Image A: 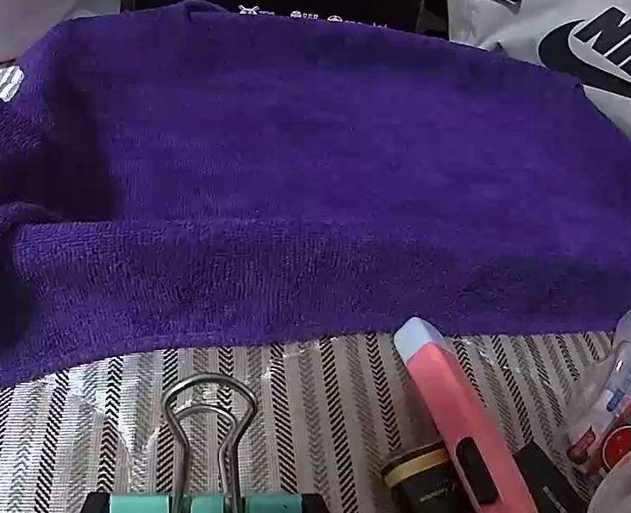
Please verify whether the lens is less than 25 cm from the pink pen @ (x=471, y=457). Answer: yes
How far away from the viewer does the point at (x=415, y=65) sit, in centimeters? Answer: 32.2 cm
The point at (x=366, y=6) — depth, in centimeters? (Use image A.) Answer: 36.9 cm
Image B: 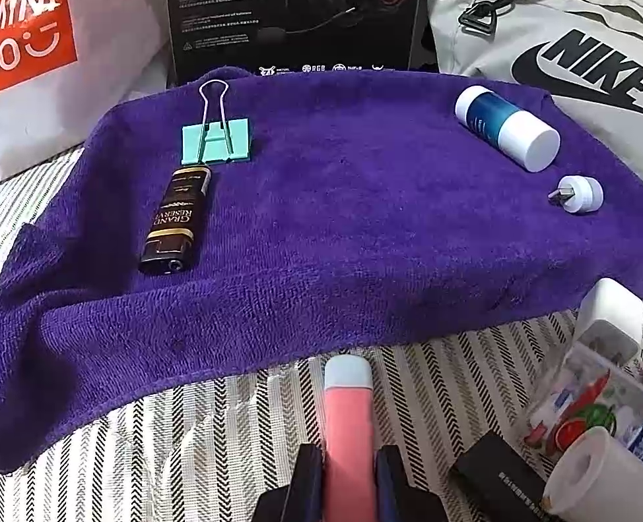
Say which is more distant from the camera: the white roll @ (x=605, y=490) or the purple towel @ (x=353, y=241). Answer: the purple towel
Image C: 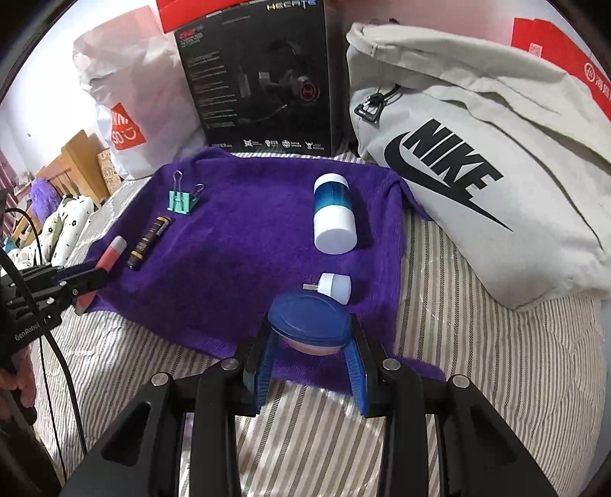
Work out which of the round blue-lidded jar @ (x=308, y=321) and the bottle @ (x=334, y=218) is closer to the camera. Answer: the round blue-lidded jar
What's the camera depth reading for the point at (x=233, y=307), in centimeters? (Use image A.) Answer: 14.6 cm
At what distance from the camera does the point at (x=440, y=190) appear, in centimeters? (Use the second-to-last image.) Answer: 21.9 cm
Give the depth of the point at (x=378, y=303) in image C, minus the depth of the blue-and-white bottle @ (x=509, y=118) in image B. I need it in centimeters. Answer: -7.8 cm
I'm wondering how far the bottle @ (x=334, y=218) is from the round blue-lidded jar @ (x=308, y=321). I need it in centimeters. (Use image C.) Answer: 10.9 cm
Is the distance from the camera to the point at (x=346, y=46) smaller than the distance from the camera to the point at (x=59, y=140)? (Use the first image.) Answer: no
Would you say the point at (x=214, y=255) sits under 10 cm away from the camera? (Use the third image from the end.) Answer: no
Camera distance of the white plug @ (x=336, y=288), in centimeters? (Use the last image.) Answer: 16.7 cm
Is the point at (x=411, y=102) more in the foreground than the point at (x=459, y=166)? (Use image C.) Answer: no
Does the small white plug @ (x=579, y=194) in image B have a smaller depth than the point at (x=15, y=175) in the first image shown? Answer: no
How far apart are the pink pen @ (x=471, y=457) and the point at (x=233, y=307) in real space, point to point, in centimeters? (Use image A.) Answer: 7.6 cm
